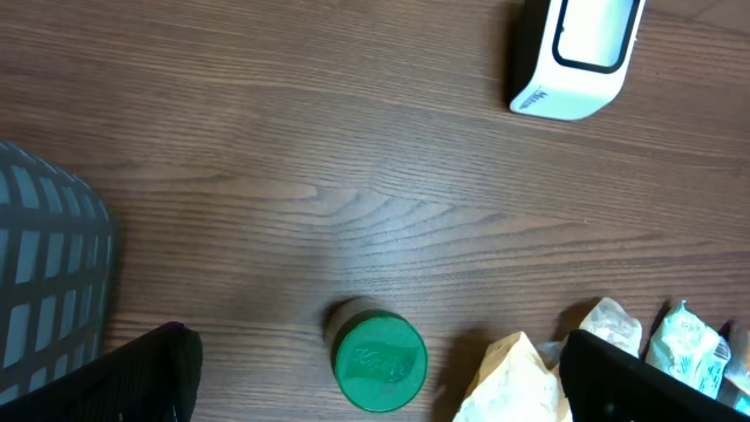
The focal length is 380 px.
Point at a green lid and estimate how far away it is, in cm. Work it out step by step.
Location: (381, 353)
Endpoints: (347, 398), (415, 330)
Size in the image = sqrt((415 - 347)^2 + (398 - 330)^2) = 96 px
Actual size ≈ 6.4 cm
Distance = focal length * actual size / size in the image = 380 * 6.4 / 96 = 25.3 cm
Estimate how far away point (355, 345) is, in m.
0.256
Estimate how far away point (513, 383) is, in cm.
31.5
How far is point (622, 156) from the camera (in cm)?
41.0
